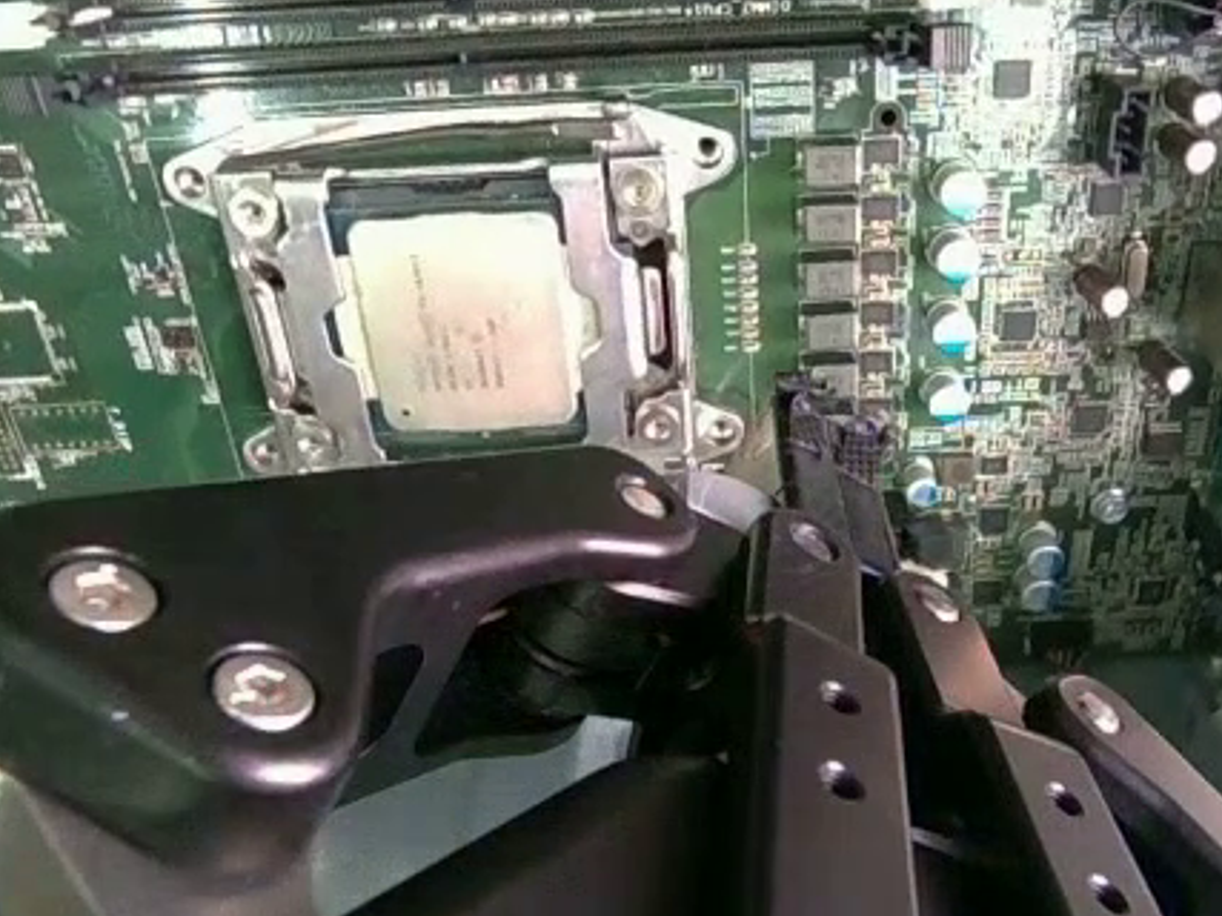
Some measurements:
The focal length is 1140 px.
object width the cpu at (473, 319) (mm): 41
the cpu at (473, 319) depth estimate (mm): 211
